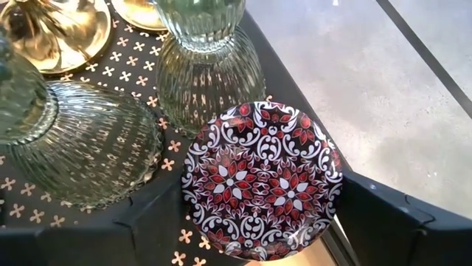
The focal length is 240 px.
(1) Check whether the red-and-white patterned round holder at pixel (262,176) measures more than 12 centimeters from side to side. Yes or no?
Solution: no
